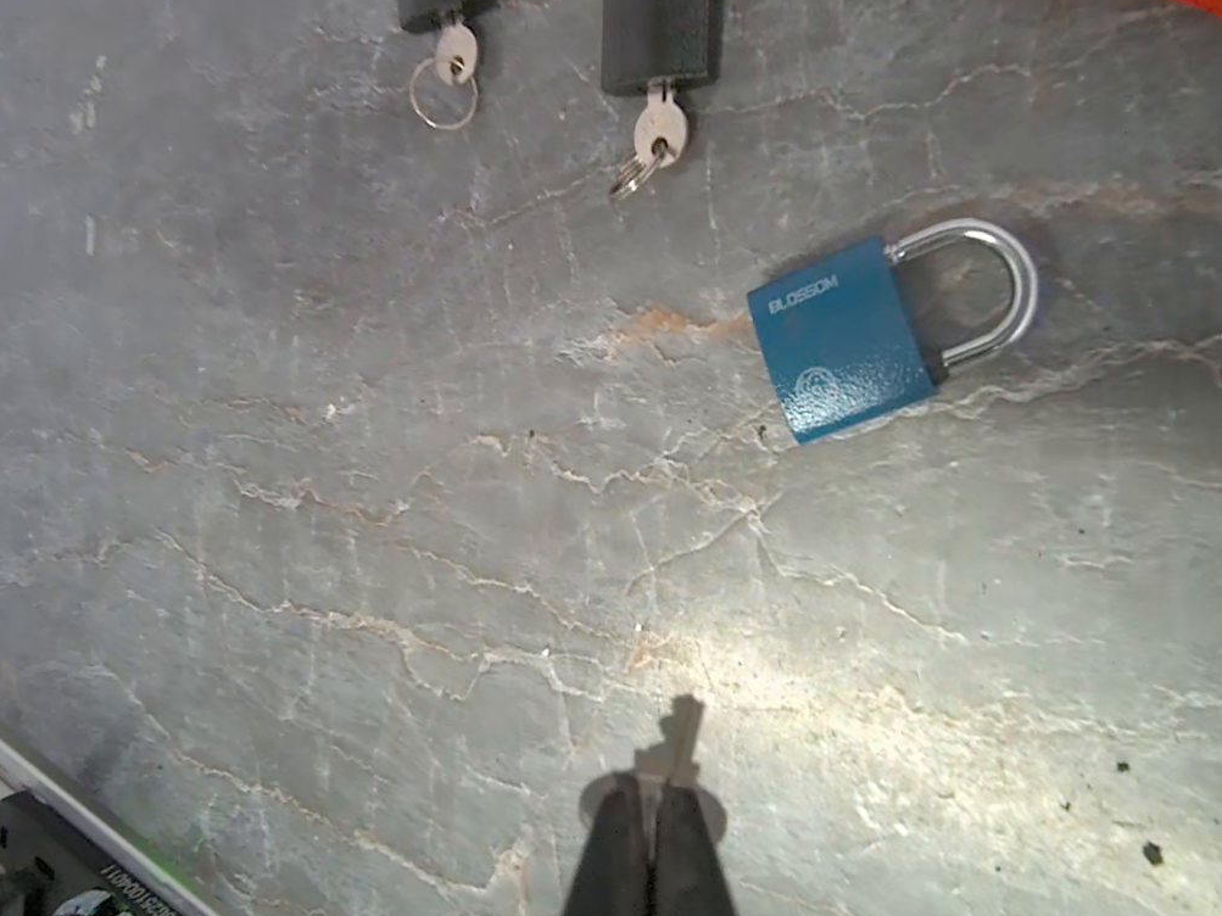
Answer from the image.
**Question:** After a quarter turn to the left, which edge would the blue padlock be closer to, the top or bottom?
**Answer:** top

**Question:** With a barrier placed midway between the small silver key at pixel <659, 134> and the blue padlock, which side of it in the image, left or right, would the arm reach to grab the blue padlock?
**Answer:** right

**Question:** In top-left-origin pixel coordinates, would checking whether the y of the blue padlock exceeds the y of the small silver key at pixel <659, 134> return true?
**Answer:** yes

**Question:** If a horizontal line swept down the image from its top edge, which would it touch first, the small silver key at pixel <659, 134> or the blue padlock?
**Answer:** the small silver key

